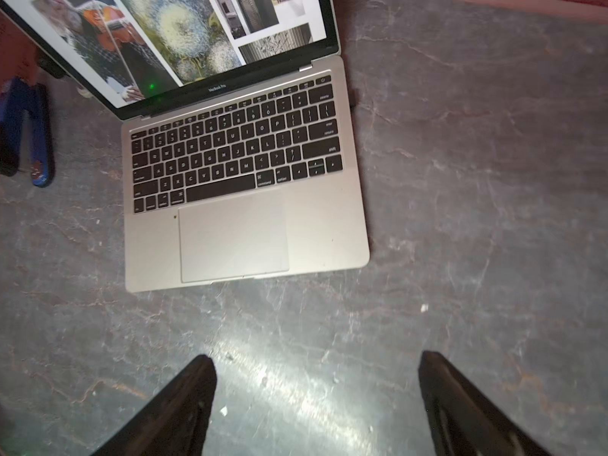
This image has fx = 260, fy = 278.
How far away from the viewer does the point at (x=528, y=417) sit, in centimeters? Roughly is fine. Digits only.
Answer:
21
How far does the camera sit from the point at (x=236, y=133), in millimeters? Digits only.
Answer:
311
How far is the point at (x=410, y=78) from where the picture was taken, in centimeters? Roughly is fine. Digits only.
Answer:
26
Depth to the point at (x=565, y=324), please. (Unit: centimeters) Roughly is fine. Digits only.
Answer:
21
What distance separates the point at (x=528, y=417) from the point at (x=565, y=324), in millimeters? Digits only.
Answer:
80
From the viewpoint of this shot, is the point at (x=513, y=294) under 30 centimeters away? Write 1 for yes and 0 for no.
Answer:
1
